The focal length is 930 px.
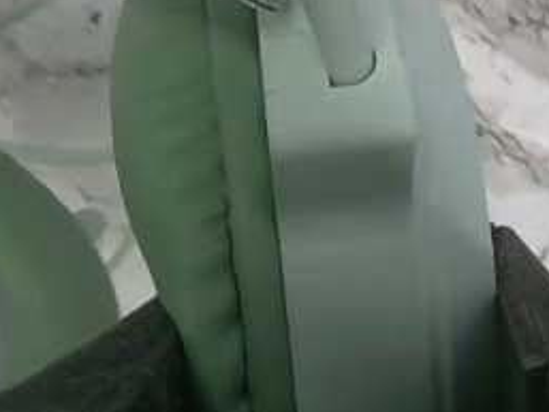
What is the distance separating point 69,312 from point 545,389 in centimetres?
14.5

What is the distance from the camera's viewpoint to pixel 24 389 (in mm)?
90

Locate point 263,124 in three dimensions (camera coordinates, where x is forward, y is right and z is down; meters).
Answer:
(0.103, -0.001, -0.009)

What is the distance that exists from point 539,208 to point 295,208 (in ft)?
0.92

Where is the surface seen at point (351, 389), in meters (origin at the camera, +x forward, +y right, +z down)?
(0.105, 0.009, 0.020)

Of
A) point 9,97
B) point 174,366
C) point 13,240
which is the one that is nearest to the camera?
point 174,366

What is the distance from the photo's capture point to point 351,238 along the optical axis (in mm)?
102

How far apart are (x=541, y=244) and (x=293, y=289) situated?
0.28m

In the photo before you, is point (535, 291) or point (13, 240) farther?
point (13, 240)

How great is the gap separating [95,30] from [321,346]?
0.27 m

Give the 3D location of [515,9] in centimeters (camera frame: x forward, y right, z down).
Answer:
(34.6, 9.3, -7.6)

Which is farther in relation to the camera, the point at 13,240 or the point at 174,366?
the point at 13,240

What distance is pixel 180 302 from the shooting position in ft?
0.35

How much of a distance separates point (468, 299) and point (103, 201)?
265mm

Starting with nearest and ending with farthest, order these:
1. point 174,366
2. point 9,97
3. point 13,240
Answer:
point 174,366 → point 13,240 → point 9,97

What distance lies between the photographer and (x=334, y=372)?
0.341ft

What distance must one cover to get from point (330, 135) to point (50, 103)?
272 mm

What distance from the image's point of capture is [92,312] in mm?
212

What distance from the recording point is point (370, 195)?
0.10m

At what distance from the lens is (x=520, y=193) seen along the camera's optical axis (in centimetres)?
35.9

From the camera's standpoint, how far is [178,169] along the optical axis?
107mm

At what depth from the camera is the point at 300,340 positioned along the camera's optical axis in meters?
0.10
